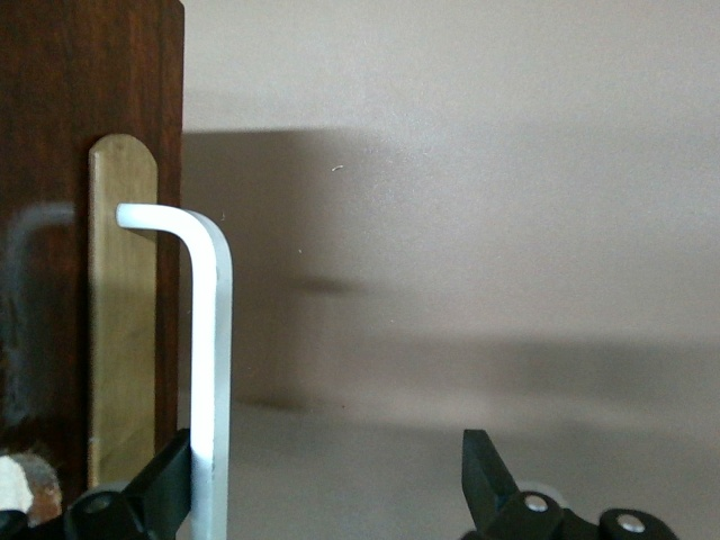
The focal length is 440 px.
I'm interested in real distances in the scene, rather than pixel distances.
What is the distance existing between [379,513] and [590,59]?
29.2cm

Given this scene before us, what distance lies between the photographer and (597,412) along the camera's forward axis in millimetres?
244

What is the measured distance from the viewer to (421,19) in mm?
248

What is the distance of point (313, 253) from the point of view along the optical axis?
0.270m

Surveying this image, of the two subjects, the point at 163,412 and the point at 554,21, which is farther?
the point at 554,21

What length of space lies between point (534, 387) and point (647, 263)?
0.299 ft

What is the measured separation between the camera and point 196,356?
0.132 metres

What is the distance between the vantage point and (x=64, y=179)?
0.418 ft

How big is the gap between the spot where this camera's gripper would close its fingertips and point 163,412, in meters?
0.068

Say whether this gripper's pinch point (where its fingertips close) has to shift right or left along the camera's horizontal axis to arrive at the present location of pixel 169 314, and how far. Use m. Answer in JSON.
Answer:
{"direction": "left", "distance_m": 0.063}

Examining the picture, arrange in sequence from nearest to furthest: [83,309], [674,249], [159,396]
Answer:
[83,309]
[159,396]
[674,249]

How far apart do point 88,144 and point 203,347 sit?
2.84 inches

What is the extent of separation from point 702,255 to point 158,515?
0.888 feet

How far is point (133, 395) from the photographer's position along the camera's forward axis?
0.149 meters

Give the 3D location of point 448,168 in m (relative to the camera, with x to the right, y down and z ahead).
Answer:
(0.049, -0.061, 0.250)

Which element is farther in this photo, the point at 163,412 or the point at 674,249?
the point at 674,249

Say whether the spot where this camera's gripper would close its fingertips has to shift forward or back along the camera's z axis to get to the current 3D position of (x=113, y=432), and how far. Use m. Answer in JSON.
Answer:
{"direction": "back", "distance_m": 0.023}

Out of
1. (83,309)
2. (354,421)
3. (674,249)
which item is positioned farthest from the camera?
(354,421)

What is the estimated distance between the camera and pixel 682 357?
234 millimetres

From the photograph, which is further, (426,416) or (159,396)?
(426,416)

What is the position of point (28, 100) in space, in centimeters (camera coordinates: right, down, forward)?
(-9.1, -4.7, 11.8)

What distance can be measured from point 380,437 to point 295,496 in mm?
73

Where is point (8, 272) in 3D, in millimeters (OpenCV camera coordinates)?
(-95, -1, 116)

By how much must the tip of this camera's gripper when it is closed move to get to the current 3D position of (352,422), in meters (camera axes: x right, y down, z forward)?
(0.004, 0.030, 0.108)

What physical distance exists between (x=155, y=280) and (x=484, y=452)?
0.125 meters

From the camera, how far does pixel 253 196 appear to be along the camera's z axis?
0.274 meters

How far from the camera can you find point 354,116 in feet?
0.848
